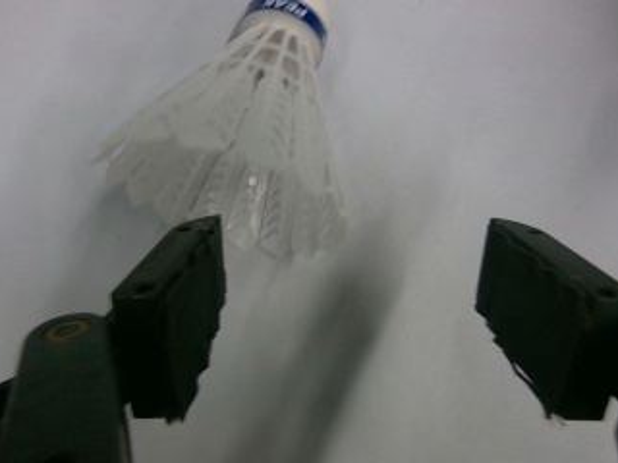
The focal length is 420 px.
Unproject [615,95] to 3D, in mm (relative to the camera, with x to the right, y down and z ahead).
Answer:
(110, -49, 147)

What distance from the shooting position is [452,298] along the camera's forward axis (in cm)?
14.0

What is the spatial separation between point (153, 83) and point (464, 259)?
0.389 feet

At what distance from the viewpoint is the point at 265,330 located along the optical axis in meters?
0.136

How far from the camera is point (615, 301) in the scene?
0.065 m

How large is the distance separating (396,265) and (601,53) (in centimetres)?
10.7

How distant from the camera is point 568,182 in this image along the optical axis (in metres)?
0.145

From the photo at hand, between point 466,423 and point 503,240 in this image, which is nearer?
point 503,240

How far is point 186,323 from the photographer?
0.076 m

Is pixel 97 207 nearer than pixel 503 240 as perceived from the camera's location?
No

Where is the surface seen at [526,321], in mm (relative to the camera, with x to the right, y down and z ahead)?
(43, 18, 82)

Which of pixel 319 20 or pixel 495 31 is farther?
pixel 495 31

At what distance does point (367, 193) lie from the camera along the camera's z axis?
140 mm

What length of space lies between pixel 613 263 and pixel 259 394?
130 mm

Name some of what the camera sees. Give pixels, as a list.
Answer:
- shuttlecock [244,145]

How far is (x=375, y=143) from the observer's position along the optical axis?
0.141 m

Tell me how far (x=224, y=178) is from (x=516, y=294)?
0.302 ft

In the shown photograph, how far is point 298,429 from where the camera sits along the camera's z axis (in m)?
0.135
